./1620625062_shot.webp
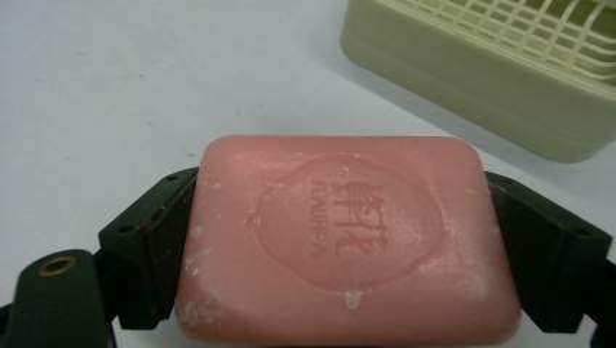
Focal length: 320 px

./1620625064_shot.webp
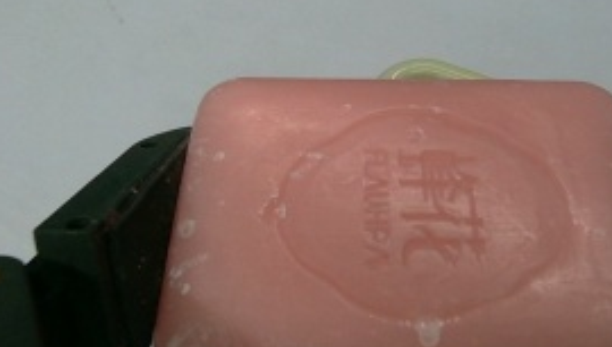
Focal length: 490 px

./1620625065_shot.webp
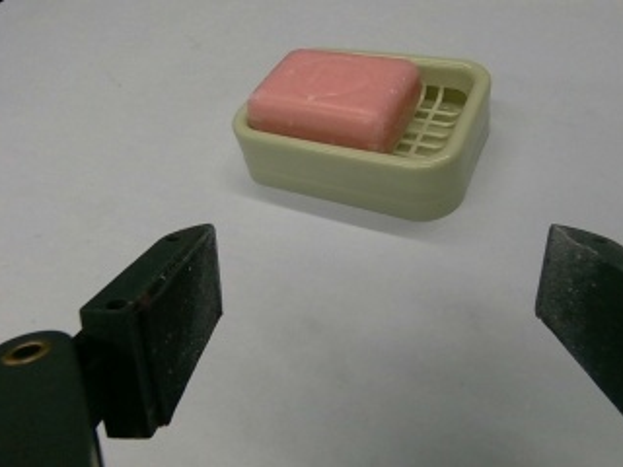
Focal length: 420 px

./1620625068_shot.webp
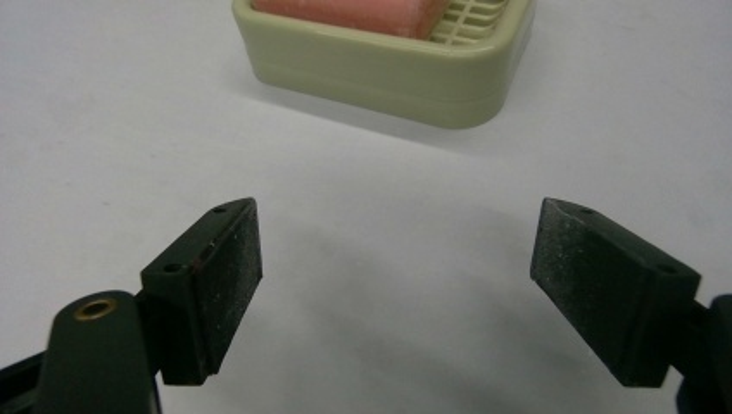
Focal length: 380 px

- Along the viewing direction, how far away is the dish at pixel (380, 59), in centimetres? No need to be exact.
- Approx. 14 centimeters.
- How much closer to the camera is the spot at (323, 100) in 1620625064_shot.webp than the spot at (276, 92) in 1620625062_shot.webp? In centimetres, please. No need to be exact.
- 6 centimeters.
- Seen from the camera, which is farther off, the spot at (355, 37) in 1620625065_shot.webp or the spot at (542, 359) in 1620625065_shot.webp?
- The spot at (355, 37) in 1620625065_shot.webp.
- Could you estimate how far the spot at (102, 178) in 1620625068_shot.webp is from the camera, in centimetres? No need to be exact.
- Approx. 16 centimeters.
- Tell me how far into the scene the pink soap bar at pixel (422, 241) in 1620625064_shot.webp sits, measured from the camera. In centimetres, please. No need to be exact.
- Approx. 7 centimeters.
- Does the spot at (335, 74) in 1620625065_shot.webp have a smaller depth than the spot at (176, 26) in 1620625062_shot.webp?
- No.
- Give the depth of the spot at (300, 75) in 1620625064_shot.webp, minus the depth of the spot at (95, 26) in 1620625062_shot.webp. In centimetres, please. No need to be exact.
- 7 centimeters.
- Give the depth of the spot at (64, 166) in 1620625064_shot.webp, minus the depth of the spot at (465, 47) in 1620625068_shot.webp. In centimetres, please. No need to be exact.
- 11 centimeters.
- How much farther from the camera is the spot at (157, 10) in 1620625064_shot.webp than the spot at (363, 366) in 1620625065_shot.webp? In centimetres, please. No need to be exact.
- 12 centimeters.
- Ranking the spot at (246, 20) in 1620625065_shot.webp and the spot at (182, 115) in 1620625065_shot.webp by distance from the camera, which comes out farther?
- The spot at (246, 20) in 1620625065_shot.webp.
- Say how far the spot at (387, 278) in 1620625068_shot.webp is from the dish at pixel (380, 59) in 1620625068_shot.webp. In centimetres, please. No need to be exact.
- Approx. 8 centimeters.
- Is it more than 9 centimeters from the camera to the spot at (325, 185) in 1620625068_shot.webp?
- Yes.
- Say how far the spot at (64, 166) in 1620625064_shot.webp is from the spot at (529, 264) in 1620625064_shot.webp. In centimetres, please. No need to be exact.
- Approx. 22 centimeters.
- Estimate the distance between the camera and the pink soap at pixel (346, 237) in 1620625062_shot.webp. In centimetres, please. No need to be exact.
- Approx. 7 centimeters.
